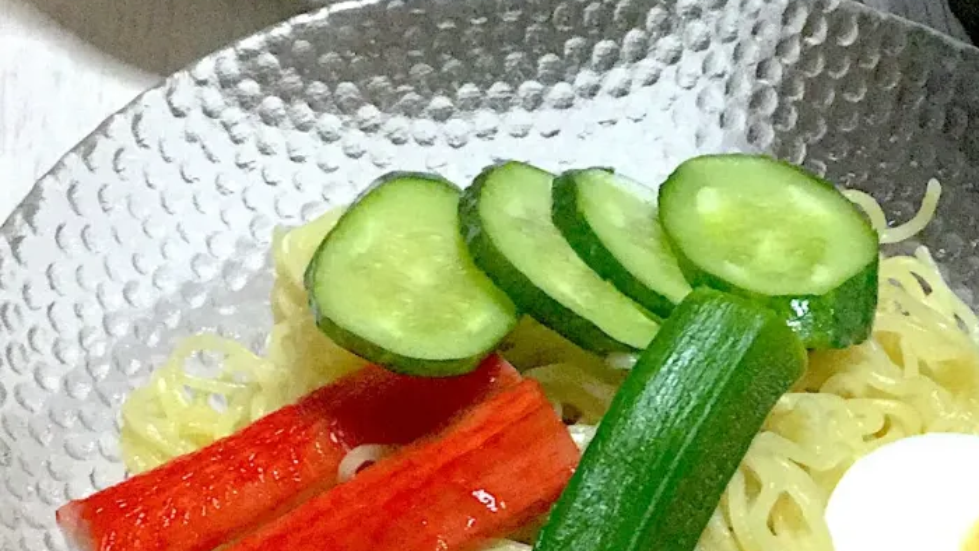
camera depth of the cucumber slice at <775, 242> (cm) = 31
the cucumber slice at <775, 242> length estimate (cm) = 4
